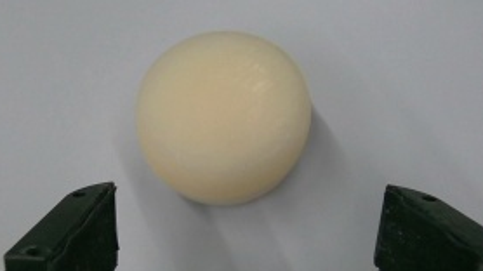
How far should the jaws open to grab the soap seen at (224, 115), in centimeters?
Approx. 6.1 centimeters
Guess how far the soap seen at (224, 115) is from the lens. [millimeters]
Approx. 126 millimeters
